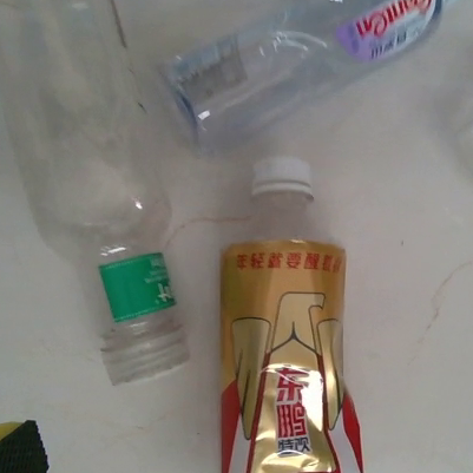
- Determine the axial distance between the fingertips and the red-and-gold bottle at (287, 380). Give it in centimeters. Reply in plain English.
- Counting only the direction the gripper points, the red-and-gold bottle at (287, 380) is ahead of the jaw tips by 8.8 centimeters.
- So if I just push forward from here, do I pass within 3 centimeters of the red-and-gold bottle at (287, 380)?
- No.
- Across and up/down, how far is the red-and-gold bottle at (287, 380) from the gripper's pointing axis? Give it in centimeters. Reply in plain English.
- The in-plane displacement from the gripper axis to the red-and-gold bottle at (287, 380) amounts to 0.9 centimeters right and 5.5 centimeters down.
